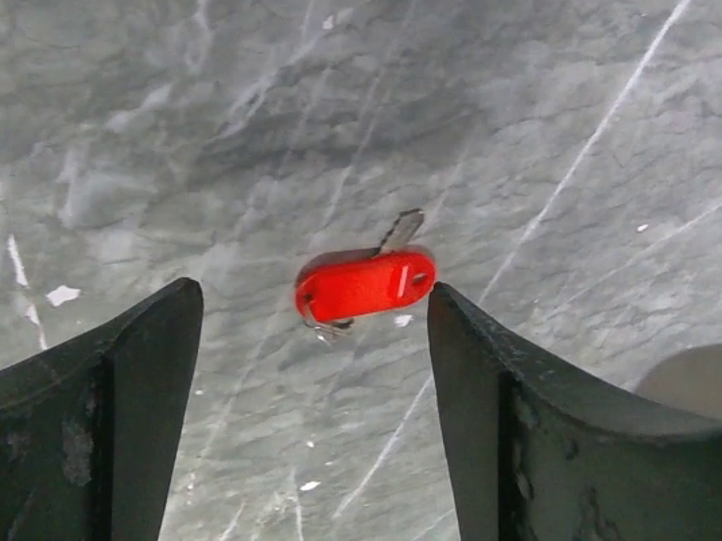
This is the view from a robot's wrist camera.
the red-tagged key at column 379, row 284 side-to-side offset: 2.0 centimetres right.
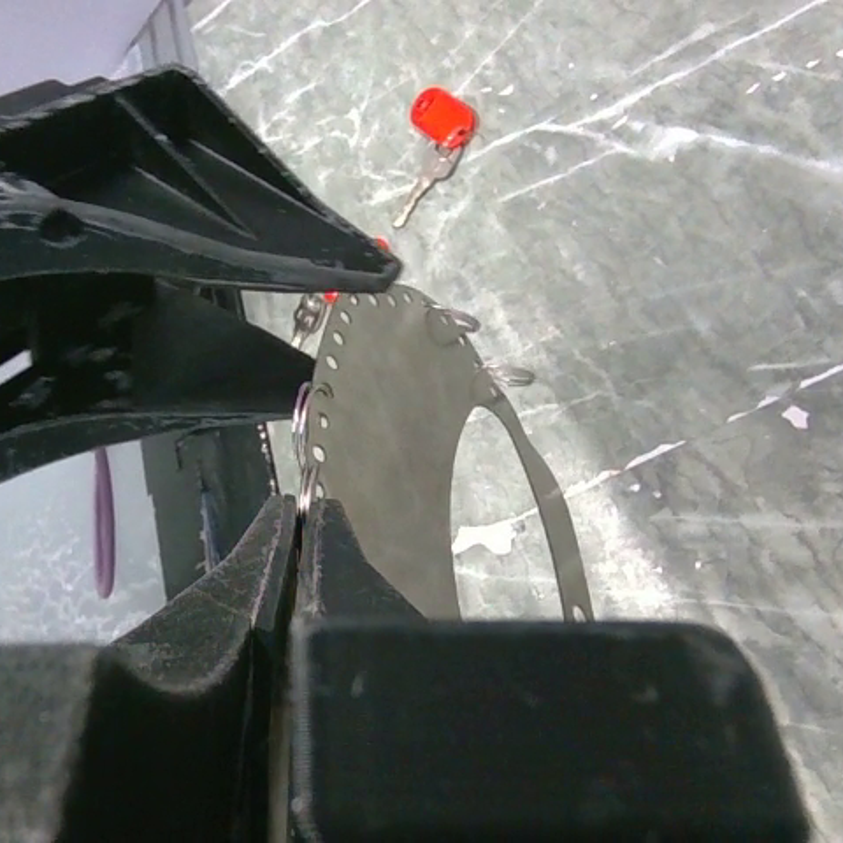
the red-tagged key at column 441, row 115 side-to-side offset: 5.8 centimetres right.
